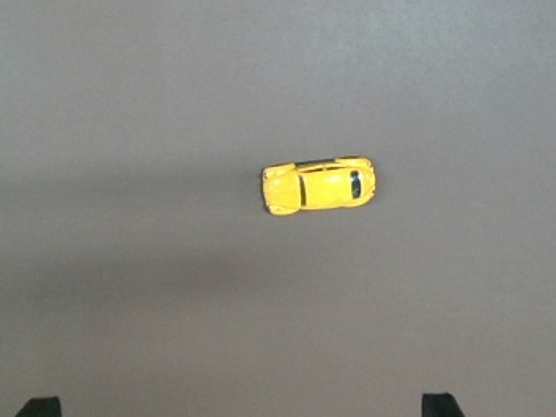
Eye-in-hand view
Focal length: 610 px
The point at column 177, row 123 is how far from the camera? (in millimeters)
That's 594 mm.
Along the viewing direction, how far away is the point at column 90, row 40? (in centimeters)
58.0 cm from the camera.
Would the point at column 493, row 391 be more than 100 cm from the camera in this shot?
No
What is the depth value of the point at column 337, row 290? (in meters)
Roughly 0.622 m from the viewpoint.
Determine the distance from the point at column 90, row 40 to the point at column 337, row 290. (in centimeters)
About 34.6 cm, straight-line.
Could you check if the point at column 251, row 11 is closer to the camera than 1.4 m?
Yes
